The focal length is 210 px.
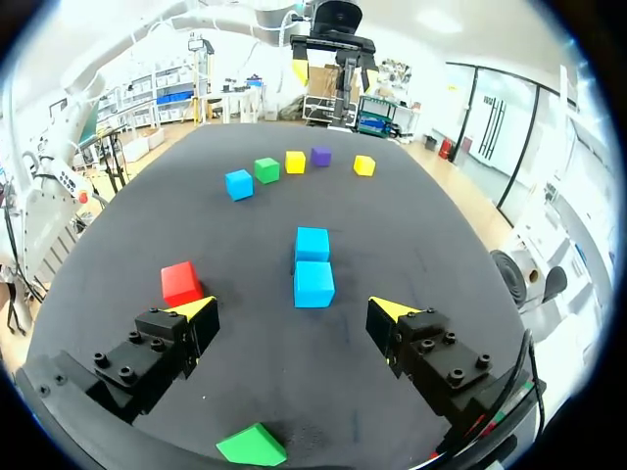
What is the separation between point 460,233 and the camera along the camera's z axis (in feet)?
0.92

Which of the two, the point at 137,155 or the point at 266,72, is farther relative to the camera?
the point at 266,72

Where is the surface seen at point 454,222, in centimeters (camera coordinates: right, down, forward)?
(28.2, -1.0, 30.3)

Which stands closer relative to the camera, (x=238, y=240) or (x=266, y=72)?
(x=238, y=240)

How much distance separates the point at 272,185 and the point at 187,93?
4.57 metres

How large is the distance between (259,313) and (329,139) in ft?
1.64

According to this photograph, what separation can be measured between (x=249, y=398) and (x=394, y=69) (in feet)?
16.42

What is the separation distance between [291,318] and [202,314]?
0.10 metres

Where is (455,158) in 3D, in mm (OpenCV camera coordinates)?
(3329, -1502, 3341)

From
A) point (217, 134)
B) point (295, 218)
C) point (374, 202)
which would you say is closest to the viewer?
point (295, 218)

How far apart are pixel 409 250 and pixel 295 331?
6.99 inches

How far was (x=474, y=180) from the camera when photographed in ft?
9.32

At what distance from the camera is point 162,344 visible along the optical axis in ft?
0.17

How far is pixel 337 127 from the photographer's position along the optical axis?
2.36 m

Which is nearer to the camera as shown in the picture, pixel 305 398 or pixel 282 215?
pixel 305 398

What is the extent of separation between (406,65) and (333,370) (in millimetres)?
5087

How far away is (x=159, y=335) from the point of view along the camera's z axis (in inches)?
2.21

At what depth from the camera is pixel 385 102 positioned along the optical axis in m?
3.26

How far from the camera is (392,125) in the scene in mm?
3651

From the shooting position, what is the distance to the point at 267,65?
303.1 centimetres

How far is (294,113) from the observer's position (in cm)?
367.2

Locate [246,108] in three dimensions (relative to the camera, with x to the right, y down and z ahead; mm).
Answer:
(-743, -1668, 2470)

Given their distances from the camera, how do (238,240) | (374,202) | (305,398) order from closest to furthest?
(305,398), (238,240), (374,202)
